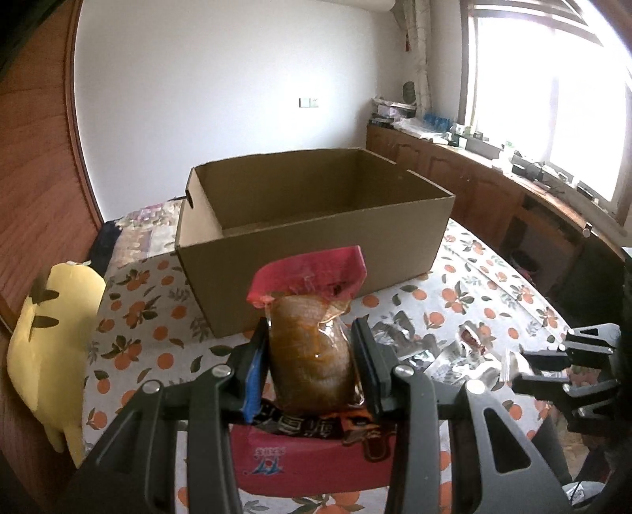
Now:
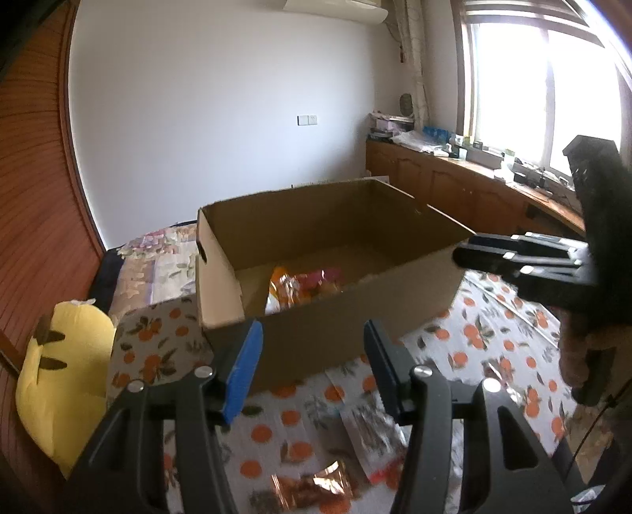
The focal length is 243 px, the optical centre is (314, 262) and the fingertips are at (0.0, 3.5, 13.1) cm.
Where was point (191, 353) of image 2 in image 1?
[173, 299]
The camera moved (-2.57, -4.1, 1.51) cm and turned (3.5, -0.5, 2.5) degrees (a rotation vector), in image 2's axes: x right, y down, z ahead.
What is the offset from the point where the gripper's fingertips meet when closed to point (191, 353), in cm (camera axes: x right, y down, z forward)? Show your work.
Same point in image 1: (173, 299)
Lens distortion: too large to triangulate
Depth by eye ≈ 26.3 cm
Right of the camera ≈ -15.5 cm
Down from the camera ≈ 11.5 cm
Offset = (right, down, depth) − fingertips = (-15.5, 11.5, 26.3) − (0.0, 3.5, 13.1) = (-15.5, 8.0, 13.2) cm
Between the fingers? no
